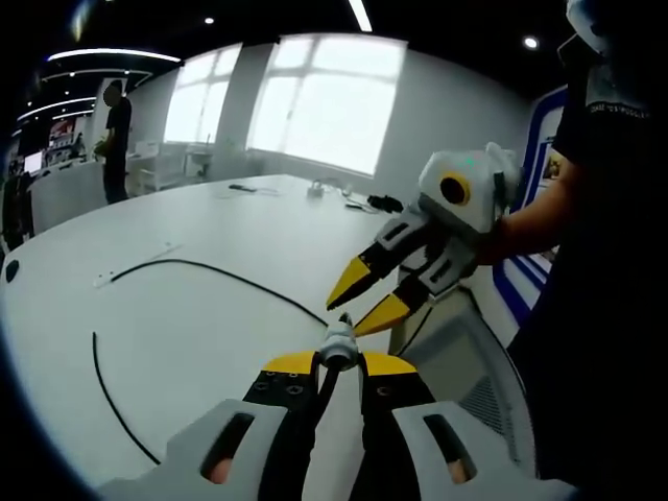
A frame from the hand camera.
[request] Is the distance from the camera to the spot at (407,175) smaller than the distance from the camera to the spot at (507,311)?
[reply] no
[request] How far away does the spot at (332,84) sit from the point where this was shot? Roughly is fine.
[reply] about 1.9 meters
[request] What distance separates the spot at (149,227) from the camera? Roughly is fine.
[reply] about 0.5 meters
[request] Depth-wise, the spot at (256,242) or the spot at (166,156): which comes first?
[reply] the spot at (256,242)
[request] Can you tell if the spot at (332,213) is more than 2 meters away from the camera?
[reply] no
